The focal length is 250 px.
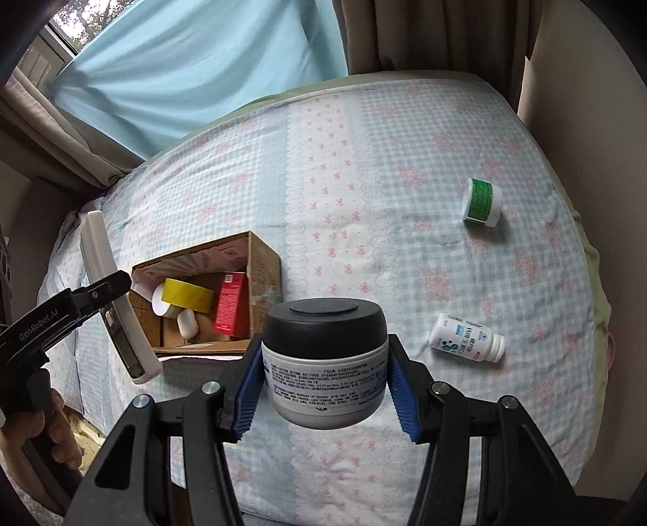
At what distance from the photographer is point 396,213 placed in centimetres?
37.4

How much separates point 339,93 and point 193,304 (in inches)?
22.03

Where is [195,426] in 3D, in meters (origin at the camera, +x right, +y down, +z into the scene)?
(-0.037, 0.044, 0.054)

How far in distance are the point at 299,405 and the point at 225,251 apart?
31.6 centimetres

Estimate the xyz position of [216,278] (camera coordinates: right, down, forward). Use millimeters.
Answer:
(-188, 10, 409)

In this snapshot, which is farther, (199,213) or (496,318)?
(199,213)

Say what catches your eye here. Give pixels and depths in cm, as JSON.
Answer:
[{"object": "cardboard box", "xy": [265, 267], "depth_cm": 33.5}, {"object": "yellow tape roll", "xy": [188, 298], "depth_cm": 35.9}, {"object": "red carton", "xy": [231, 304], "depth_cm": 35.1}, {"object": "white case", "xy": [187, 323], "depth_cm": 38.2}, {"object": "pill bottle", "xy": [465, 337], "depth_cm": 26.9}]

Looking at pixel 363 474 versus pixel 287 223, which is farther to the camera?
pixel 287 223

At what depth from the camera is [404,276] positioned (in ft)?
1.135

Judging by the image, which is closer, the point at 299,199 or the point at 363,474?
the point at 363,474

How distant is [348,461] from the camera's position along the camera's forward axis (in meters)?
0.282

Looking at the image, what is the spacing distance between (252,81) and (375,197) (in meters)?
0.638

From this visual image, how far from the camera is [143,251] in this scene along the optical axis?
19.11 inches

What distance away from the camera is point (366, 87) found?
18.48 inches

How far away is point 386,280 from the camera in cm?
35.1

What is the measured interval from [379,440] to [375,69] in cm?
83.7

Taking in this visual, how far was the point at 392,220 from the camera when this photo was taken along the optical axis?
373 millimetres

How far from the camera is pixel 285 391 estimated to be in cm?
8.6
